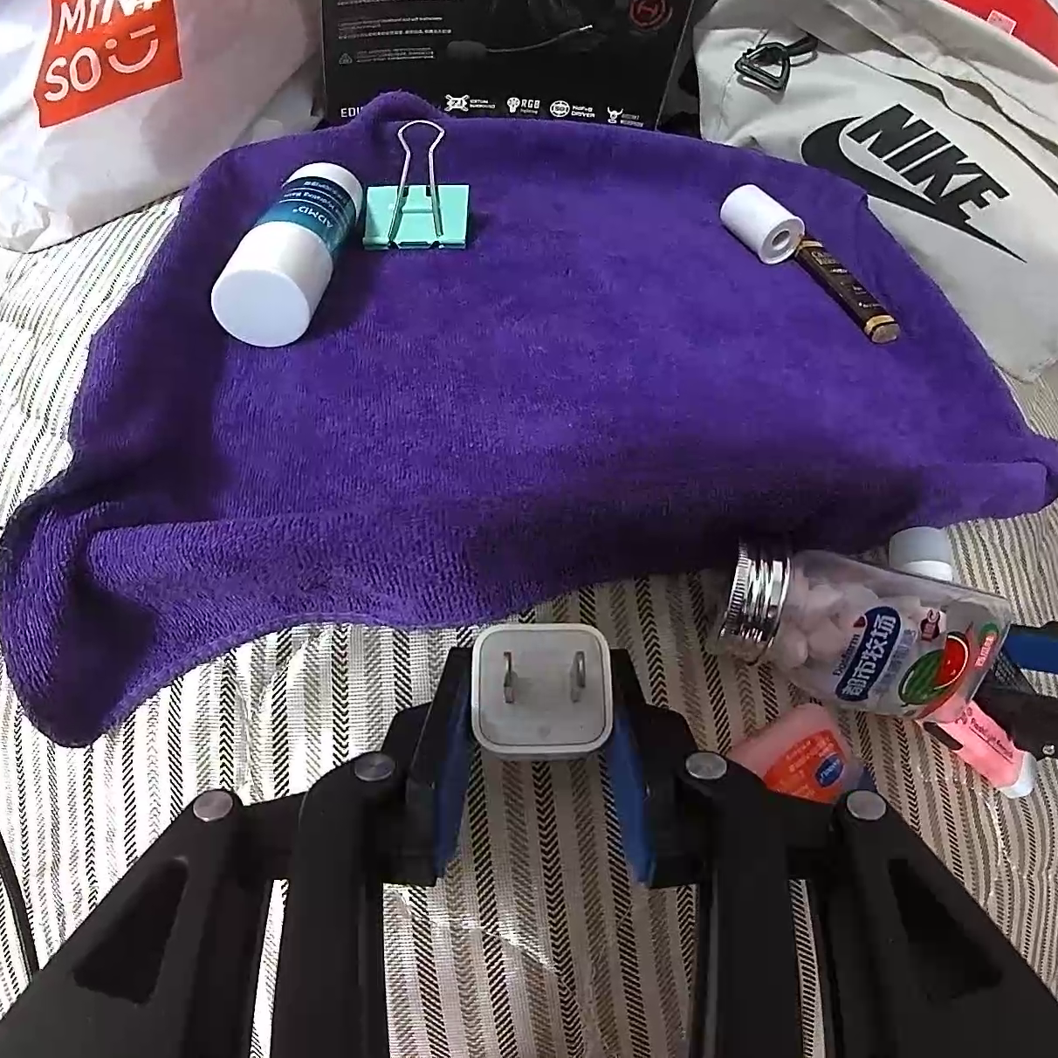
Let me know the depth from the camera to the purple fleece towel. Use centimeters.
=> About 15.8 centimeters
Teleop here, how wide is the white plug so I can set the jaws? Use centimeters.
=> About 2.7 centimeters
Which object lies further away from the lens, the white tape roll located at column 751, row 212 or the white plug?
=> The white tape roll
